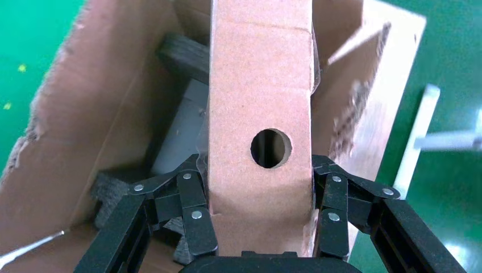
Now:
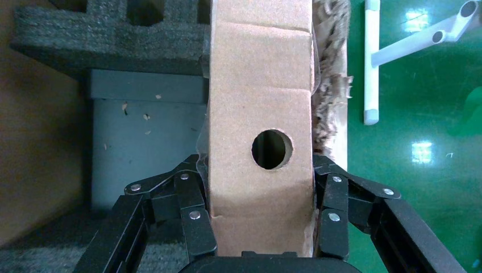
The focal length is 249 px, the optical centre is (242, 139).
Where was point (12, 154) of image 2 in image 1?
[128, 115]
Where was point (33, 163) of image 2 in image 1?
[133, 125]
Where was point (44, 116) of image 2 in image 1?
[151, 98]
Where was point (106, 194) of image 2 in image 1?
[163, 164]
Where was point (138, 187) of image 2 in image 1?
on the gripper
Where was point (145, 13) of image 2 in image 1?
hidden
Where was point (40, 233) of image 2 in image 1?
[118, 171]
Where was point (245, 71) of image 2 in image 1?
moved
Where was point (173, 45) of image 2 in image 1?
hidden
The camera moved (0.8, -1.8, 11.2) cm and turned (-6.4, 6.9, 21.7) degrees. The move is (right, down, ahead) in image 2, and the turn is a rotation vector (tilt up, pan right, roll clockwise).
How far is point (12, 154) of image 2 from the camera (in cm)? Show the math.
Same point in image 1: (128, 115)
Lens distortion: small
With the camera's turn undone = (128, 115) rotated by (6.4, -6.9, -21.7) degrees = (83, 138)
Disparity in x = 83 - 12 = 71 px
Pixels from centre = 83 - 242 = -159 px
Depth = (focal length * move right - pixels from centre * move ahead) / disparity = (249 * 0.8 - (-159) * 11.2) / 71 = (199.2 - (-1780.8)) / 71 = 1980 / 71 = 27.9 cm
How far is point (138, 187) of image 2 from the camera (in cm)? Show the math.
Same point in image 1: it moves with the camera, so can't triangulate
Estimated depth ≈ 10.9 cm
